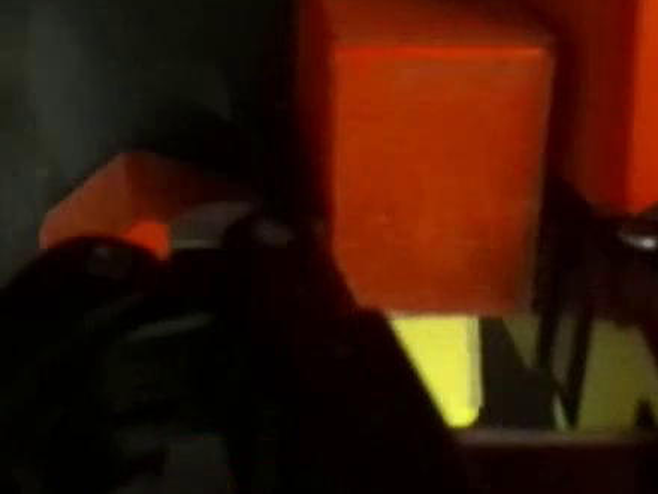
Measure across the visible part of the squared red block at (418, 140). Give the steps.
True size ~ 3.0 cm
Edge pixels: (314, 140), (548, 140)
Size in pixels = 548 - 314 = 234 px
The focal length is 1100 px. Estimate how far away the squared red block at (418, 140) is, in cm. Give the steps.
Distance = focal length * true size / size in pixels = 1100 * 3.0 / 234 = 14.1 cm
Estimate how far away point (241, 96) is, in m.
0.188
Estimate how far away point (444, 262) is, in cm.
14.5
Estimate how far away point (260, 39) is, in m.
0.184
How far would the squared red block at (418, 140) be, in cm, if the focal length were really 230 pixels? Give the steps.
Distance = focal length * true size / size in pixels = 230 * 3.0 / 234 = 2.9 cm
